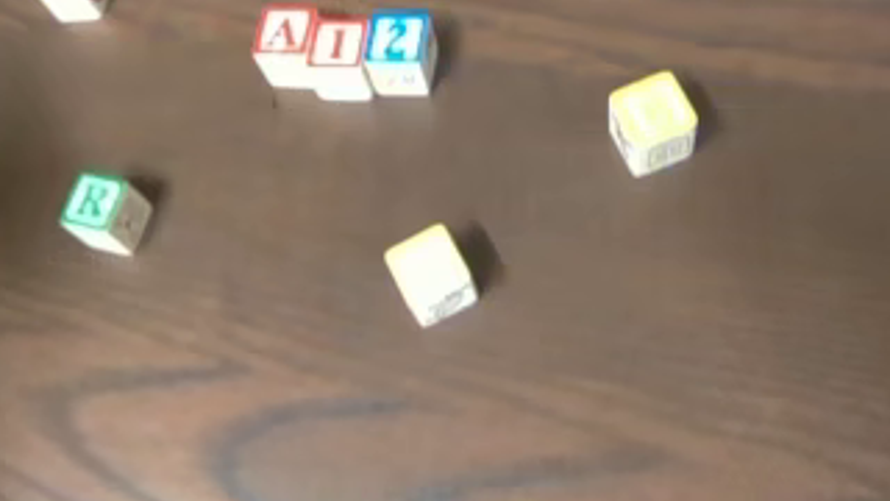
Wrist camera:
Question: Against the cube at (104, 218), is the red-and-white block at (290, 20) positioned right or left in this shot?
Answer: right

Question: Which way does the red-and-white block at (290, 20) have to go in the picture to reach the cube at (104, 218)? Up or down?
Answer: down

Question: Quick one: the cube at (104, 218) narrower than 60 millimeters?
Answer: yes

